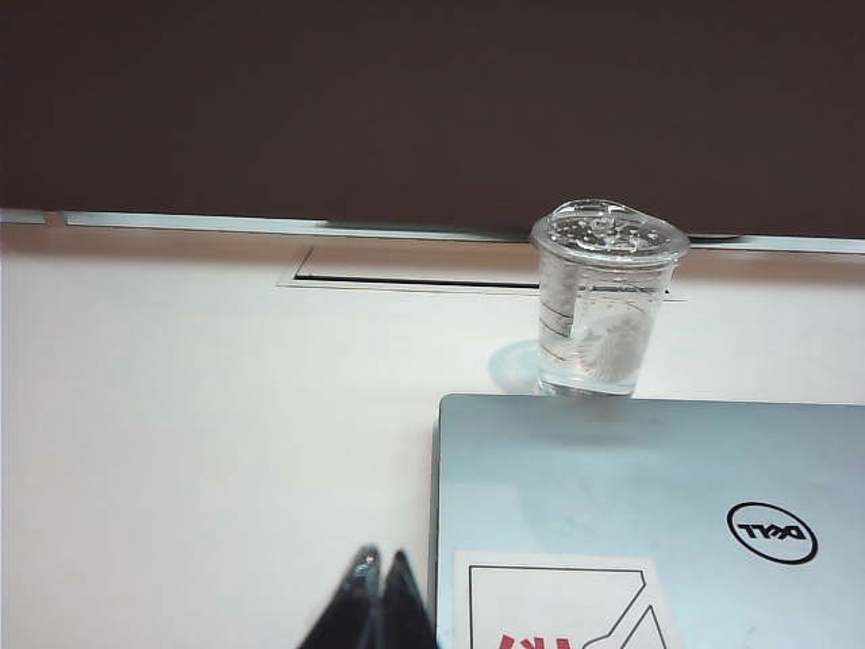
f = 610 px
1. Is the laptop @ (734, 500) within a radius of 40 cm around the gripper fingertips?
Yes.
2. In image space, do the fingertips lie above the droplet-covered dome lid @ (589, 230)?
No.
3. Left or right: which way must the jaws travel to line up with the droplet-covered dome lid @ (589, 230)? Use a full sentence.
Relative to the end effector, the droplet-covered dome lid @ (589, 230) falls on the right.
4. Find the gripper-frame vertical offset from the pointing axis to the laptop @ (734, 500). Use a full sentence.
For the arm to point straight at the laptop @ (734, 500), its up/down shift in the tool frame is 15.4 cm down.
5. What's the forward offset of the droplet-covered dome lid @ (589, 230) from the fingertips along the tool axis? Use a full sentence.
Projected onto the approach axis, the distance from the fingertips to the droplet-covered dome lid @ (589, 230) comes to 29.5 cm.
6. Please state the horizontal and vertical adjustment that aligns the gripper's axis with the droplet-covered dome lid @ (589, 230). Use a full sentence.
The alignment correction needed for the droplet-covered dome lid @ (589, 230) in the end effector's frame is 9.6 cm to the right and 5.2 cm down.
